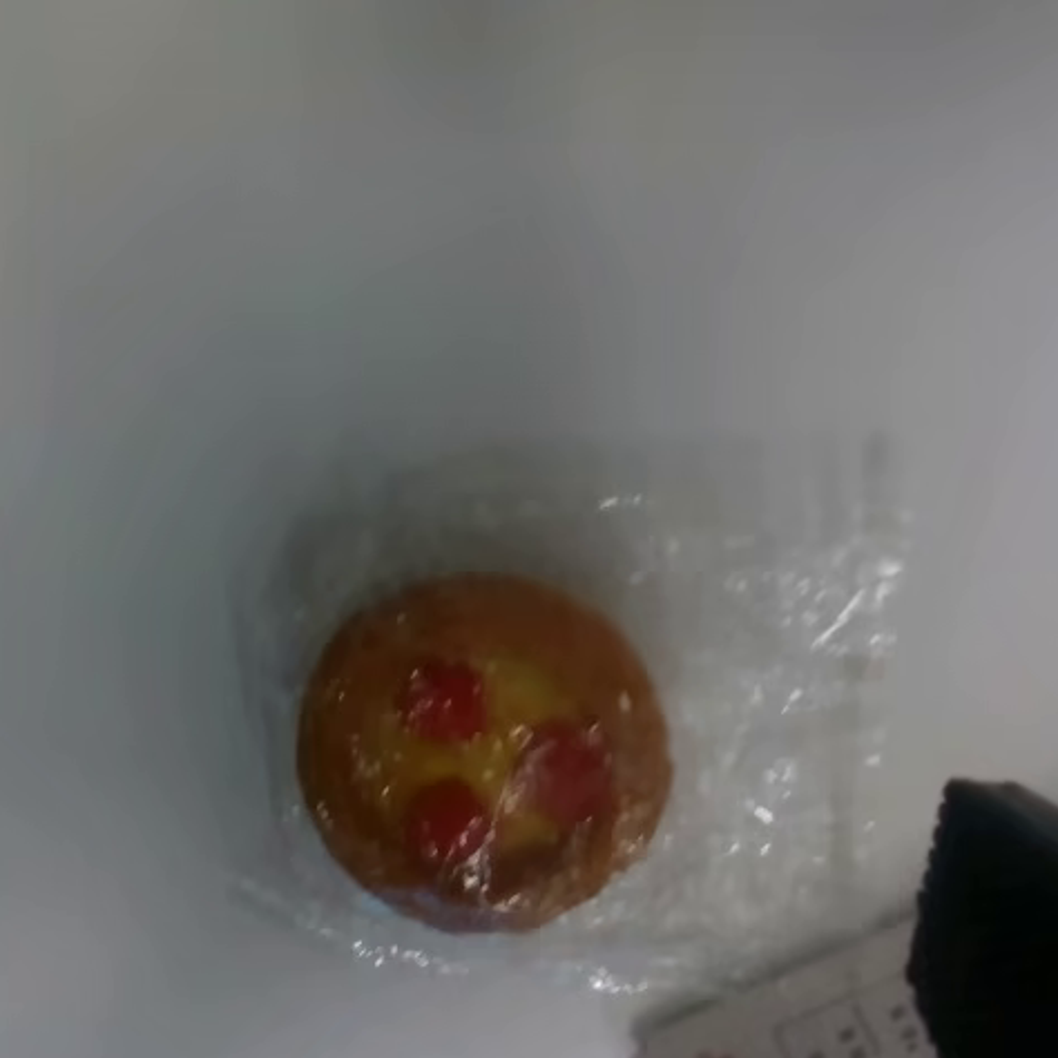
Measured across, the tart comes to 7.1 cm.
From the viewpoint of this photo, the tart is 25.7 cm away.
